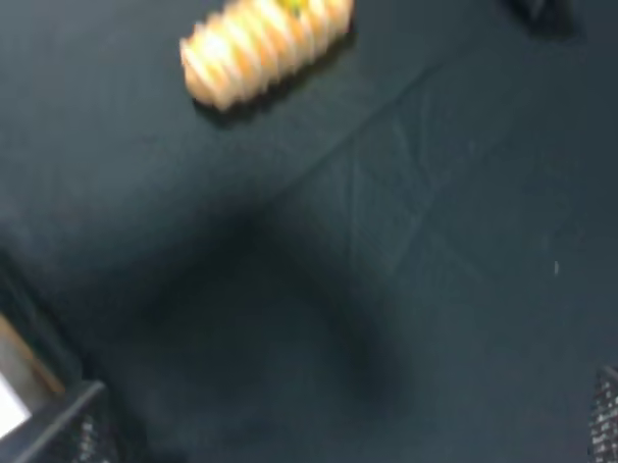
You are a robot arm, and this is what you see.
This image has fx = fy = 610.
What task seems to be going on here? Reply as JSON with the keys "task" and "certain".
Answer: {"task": "possibly moving towards the ridged object to pick it up, or just after putting it down", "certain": false}
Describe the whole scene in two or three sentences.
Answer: A blurry view looks down on a dark, slightly creased surface that is mostly bare, with a soft shadow across it. A ridged, pale orange cylindrical object lies near the top. Parts of other objects, some dark and some textured, show at the edges of the photo.
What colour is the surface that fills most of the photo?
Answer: Dark blue-grey, almost black
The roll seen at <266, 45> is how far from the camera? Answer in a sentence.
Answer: Looking through the camera, the roll seen at <266, 45> is about 17.9 in away.
